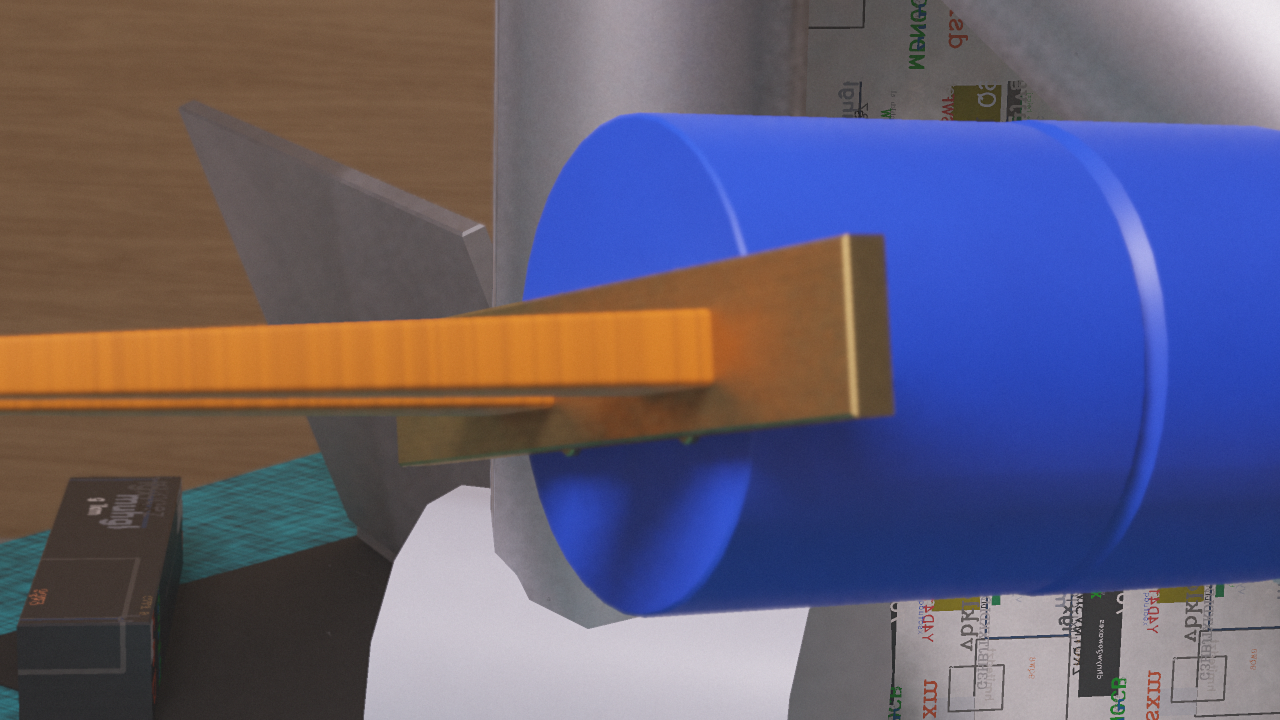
(1) Which sits closer to the camera, the box at (102, 601) or the point at (644, 279), in this frame? Answer in a sentence.
Solution: The point at (644, 279) is closer.
(2) How far does the point at (824, 113) lie from the point of view of this shot? Tell me briefly.
Solution: About 713mm from the camera.
(3) Camera distance of the point at (1271, 362)? Answer in a sentence.
Solution: The camera is 423mm from the point at (1271, 362).
(4) How far does the point at (209, 458) lie from the point of view of this shot? Tell me briefly.
Solution: Depth: 4323mm.
(5) Estimate the camera's range to the point at (659, 36). Tell me briefly.
Solution: 621mm or so.
(6) Are the camera and the point at (267, 677) less than 1500mm apart?
Solution: yes
(7) The box at (102, 601) to the point at (209, 458), how far? Tell me briefly.
Solution: 3325mm
(8) What distance separates the point at (128, 541) from the camera? Answer in a sentence.
Solution: Its depth is about 1099mm.
